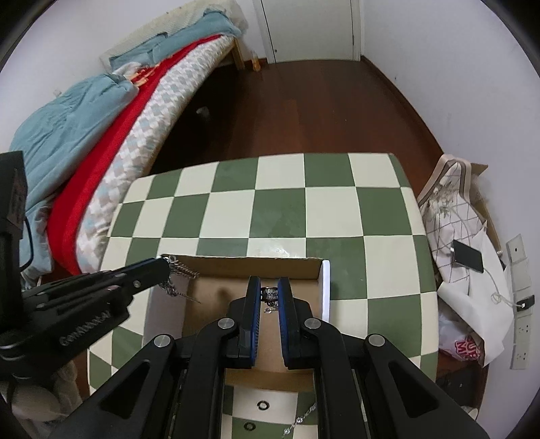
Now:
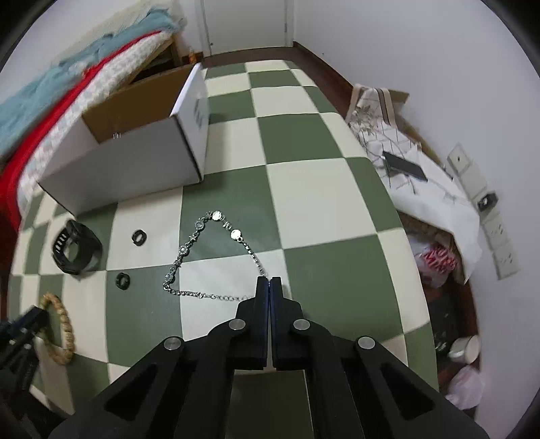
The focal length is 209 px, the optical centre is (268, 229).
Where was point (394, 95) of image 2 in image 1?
[474, 168]
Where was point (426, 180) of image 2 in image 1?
[482, 271]
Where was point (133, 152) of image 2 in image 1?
[269, 385]
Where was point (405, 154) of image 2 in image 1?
[471, 238]
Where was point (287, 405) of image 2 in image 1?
out of view
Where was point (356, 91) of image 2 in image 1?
[441, 164]
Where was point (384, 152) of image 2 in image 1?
[454, 240]
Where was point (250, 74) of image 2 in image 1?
[358, 195]
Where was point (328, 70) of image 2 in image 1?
[401, 99]
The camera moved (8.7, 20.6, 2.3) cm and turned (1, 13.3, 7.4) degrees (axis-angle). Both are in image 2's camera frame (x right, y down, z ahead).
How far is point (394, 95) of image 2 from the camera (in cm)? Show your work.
Match in image 1: (474, 168)
Lens distortion: too large to triangulate
Estimated depth ≈ 52.0 cm
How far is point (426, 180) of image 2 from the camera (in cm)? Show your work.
Match in image 1: (482, 271)
Lens distortion: too large to triangulate
Estimated depth ≈ 47.9 cm
